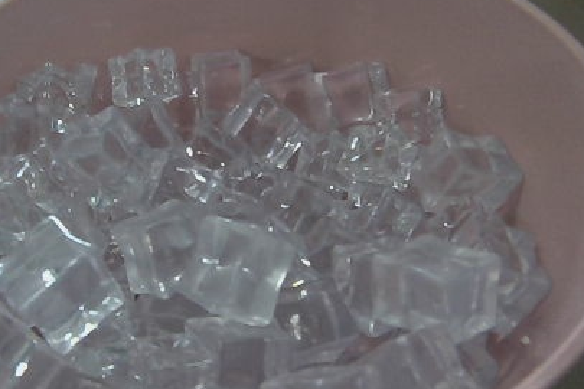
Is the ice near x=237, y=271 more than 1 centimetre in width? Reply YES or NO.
YES

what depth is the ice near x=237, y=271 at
Depth: 18.2 centimetres.

